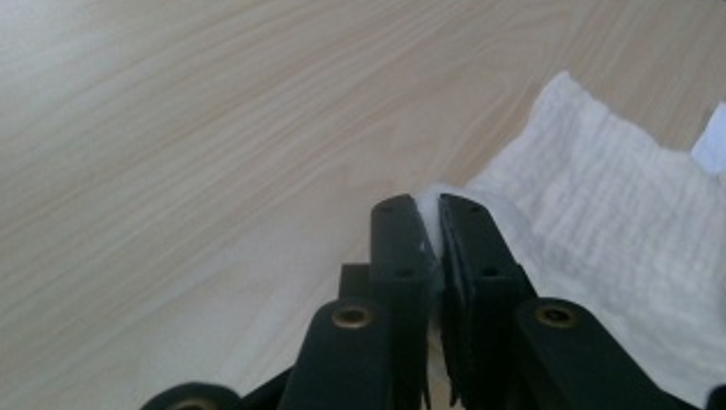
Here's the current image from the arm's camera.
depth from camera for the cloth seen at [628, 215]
0.271 meters

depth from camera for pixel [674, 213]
0.276 meters

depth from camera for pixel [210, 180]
0.224 meters

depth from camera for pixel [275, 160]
0.238 meters

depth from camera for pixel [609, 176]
0.282 meters

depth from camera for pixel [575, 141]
0.289 meters

